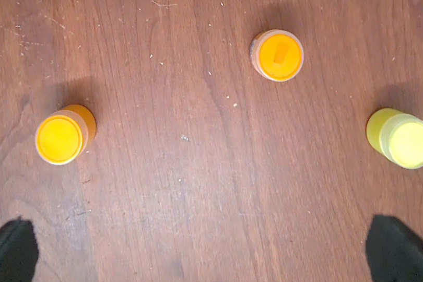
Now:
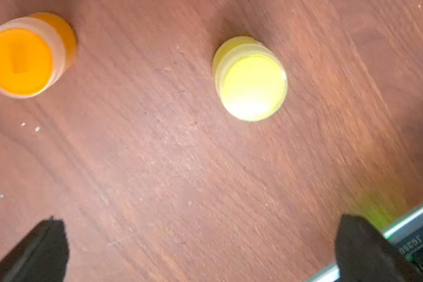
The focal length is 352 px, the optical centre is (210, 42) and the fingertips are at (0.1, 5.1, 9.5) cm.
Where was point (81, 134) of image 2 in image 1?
[260, 123]
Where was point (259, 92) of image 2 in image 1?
[416, 148]
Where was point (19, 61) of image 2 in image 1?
[279, 55]
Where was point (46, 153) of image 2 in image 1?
[231, 124]
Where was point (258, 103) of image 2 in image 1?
[412, 155]
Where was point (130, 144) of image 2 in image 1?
[289, 147]
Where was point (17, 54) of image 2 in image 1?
[281, 50]
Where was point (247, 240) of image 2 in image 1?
[336, 263]
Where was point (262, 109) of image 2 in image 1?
[413, 161]
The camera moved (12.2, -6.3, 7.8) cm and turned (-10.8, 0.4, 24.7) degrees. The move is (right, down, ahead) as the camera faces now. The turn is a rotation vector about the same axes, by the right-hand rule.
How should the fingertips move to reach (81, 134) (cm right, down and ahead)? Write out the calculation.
Same point in image 1: (260, 123)
Lens distortion: small
Without the rotation = (260, 123) rotated by (10.8, -0.4, -24.7) degrees = (271, 30)
Parallax in x = 271 - 81 = 190 px
Pixels from centre = 271 - 210 = 61 px
Depth = (focal length × move right - pixels from centre × move ahead) / parallax = (352 × 12.2 - 61 × 7.8) / 190 = (4294.4 - 475.8) / 190 = 3818.6 / 190 = 20.1 cm
Right of the camera ≈ -7.4 cm
Down from the camera ≈ 4.9 cm
From the fingertips = (right, down, depth) - fingertips = (-7.4, 4.9, 20.1) - (0.1, 5.1, 9.5) = (-7.5, -0.2, 10.6) cm
Would the fingertips close on that exact spot? no
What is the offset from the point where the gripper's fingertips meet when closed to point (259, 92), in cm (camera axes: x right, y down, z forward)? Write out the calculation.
Same point in image 1: (416, 148)
Lens distortion: small
Without the rotation = (416, 148) rotated by (10.8, -0.4, -24.7) degrees = (421, -12)
Parallax in x = 421 - 259 = 162 px
Pixels from centre = 421 - 210 = 211 px
Depth = (focal length × move right - pixels from centre × move ahead) / parallax = (352 × 12.2 - 211 × 7.8) / 162 = (4294.4 - 1645.8) / 162 = 2648.6 / 162 = 16.3 cm
Right of the camera ≈ 2.3 cm
Down from the camera ≈ 2.1 cm
From the fingertips = (right, down, depth) - fingertips = (2.3, 2.1, 16.3) - (0.1, 5.1, 9.5) = (2.2, -3.0, 6.8) cm
Would the fingertips close on that exact spot? no
